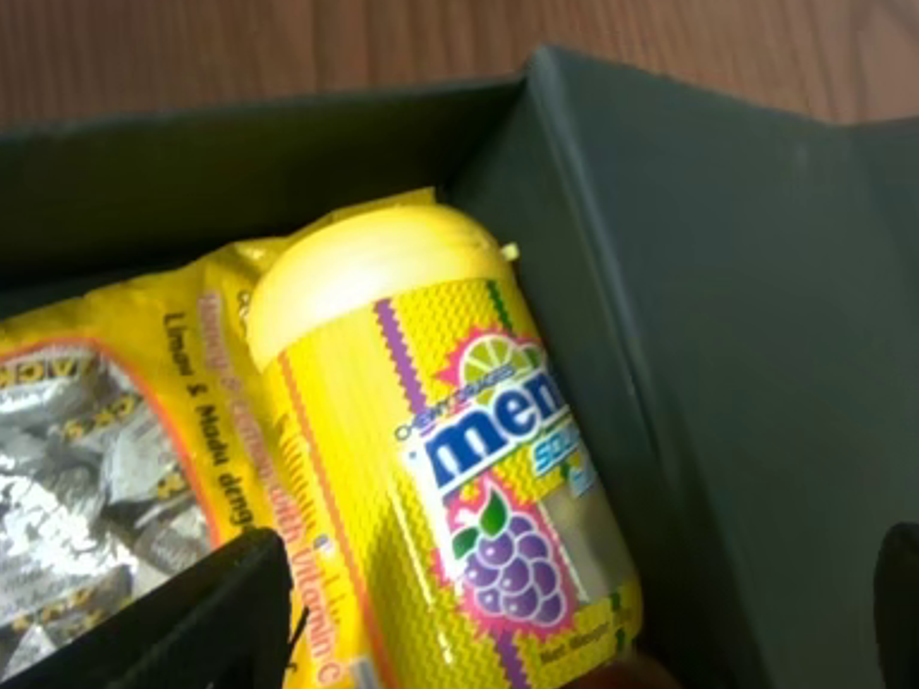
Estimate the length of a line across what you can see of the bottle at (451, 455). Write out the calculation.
True size ~ 5.4 cm
Edge pixels: (301, 515), (568, 410)
Size in pixels = sqrt((568 - 301)**2 + (515 - 410)**2) = 287 px
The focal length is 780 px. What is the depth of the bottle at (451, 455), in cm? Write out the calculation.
Distance from the camera = focal length * true size / size in pixels = 780 * 5.4 / 287 = 14.7 cm
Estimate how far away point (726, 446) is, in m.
0.154
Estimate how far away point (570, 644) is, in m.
0.131
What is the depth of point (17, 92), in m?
0.188
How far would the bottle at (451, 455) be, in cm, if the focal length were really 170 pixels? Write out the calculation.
Distance from the camera = focal length * true size / size in pixels = 170 * 5.4 / 287 = 3.2 cm
